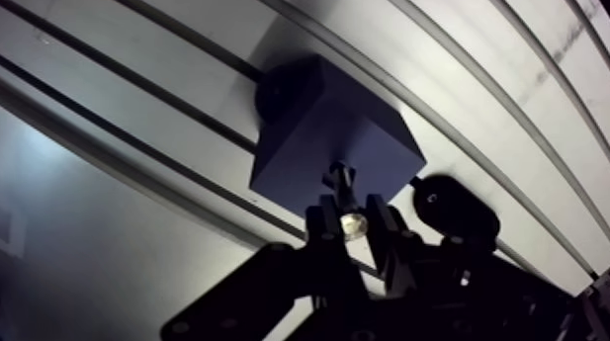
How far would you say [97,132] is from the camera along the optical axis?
273 mm

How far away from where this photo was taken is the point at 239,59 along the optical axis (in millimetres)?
252

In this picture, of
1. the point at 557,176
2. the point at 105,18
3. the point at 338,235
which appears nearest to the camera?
the point at 338,235

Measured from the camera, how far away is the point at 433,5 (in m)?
0.226

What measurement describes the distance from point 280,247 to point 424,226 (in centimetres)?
22.5

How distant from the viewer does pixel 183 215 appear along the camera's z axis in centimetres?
30.4

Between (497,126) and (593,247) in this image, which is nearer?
(497,126)

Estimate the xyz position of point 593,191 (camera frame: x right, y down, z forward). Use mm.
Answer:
(302, 21, 311)

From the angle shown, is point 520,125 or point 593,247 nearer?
point 520,125

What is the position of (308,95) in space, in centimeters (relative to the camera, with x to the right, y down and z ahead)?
(0.2, -4.2, 21.0)

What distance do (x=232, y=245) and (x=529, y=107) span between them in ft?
0.907

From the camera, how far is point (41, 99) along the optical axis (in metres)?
0.255

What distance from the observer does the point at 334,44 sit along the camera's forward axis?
248 mm

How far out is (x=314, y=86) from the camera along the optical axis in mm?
209

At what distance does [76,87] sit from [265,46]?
152 millimetres

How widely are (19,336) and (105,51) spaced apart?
52.0cm

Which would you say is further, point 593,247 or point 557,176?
point 593,247

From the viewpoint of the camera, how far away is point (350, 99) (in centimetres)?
20.4

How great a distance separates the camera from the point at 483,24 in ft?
0.759

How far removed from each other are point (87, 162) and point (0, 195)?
0.136 meters

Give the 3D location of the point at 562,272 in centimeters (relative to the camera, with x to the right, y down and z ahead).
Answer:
(31.8, 12.3, 37.6)

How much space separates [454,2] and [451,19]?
0.012 meters

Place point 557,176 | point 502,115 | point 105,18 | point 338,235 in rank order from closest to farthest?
point 338,235
point 105,18
point 502,115
point 557,176
